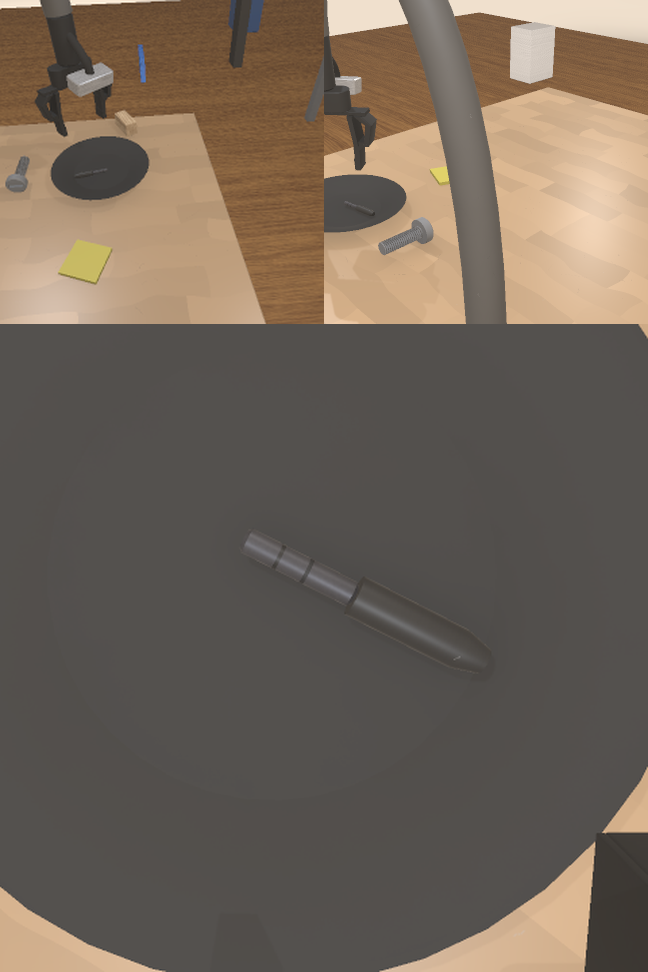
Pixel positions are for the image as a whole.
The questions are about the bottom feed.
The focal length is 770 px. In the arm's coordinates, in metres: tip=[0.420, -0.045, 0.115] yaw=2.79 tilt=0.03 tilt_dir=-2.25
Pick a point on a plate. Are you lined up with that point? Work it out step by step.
Plate: pixel (236, 689)
Spot straight below the gripper: (277, 726)
Offset right in the image ≈ -0.010 m
Offset up in the image ≈ 0.010 m
Image right, in the arm's axes = (cos(yaw), sin(yaw)) = (cos(2.79), sin(2.79)) = (-0.939, 0.344)
Image up, in the arm's axes = (-sin(yaw), cos(yaw)) = (-0.344, -0.939)
Move = offset right * image right + offset up * image up = -0.010 * (-0.939, 0.344) + 0.010 * (-0.344, -0.939) = (0.006, -0.013) m
Goal = tip + move = (0.420, -0.045) + (0.006, -0.013) = (0.426, -0.058) m
Length of the move = sqrt(0.006^2 + (-0.013)^2) = 0.014 m
Lined up (within 0.02 m)? 0.014 < 0.02, so yes
